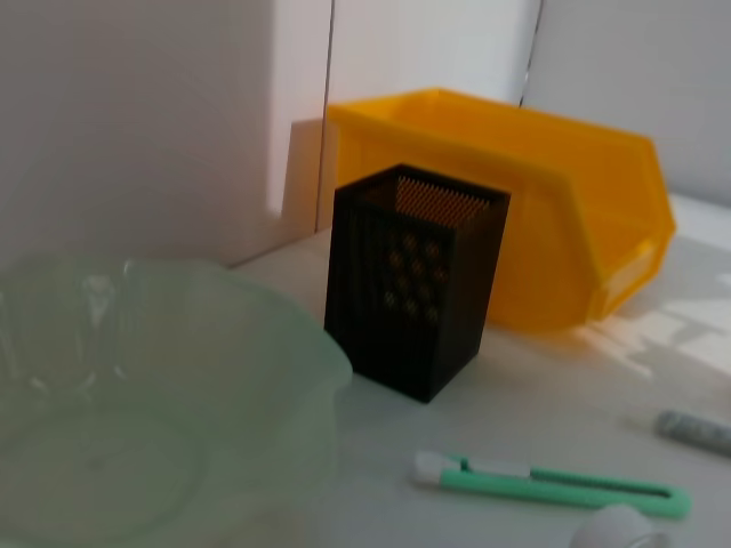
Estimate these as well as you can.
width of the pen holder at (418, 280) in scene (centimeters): 9.7
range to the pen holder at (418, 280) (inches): 13.8
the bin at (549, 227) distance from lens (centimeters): 40.8
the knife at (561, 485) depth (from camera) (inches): 12.5
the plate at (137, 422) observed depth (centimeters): 33.6
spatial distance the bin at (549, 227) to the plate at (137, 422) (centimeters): 25.0
